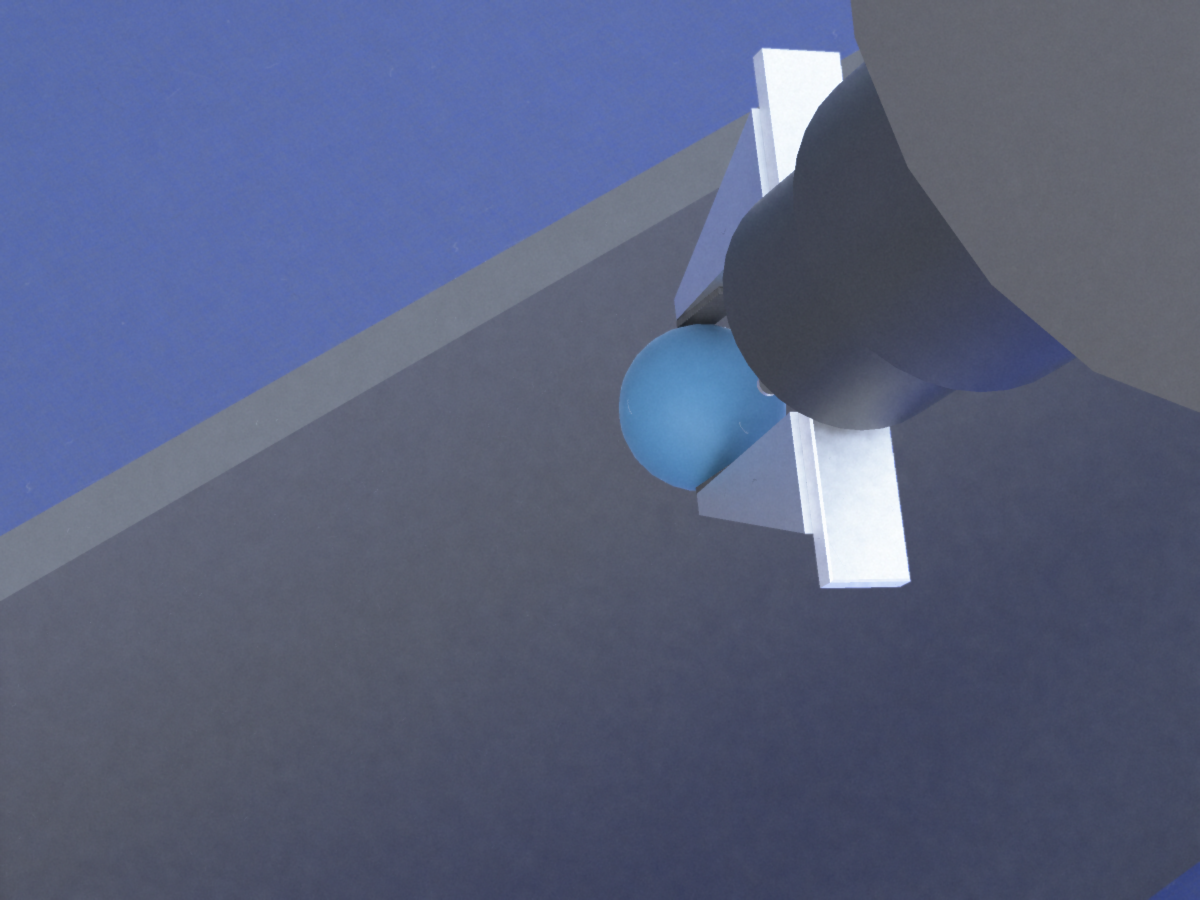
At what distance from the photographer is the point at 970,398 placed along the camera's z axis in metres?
1.15

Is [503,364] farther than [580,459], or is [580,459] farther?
[580,459]

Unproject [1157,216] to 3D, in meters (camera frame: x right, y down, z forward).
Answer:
(0.085, -0.036, 0.461)

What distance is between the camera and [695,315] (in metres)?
0.71

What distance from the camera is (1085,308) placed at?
0.49 meters

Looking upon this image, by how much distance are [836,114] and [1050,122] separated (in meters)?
0.11

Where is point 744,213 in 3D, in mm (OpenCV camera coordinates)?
(32, -53, 673)

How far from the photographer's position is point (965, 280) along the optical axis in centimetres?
55.2

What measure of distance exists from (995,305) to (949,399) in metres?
0.59

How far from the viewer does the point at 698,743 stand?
1.20m

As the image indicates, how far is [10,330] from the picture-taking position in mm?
1967

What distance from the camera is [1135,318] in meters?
0.48

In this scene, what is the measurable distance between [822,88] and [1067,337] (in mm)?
181

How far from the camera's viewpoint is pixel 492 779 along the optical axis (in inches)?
43.72

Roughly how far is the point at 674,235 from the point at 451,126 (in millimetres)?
1141

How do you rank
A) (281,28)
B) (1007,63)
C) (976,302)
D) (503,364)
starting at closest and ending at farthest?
(1007,63) → (976,302) → (503,364) → (281,28)

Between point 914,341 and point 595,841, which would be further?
point 595,841
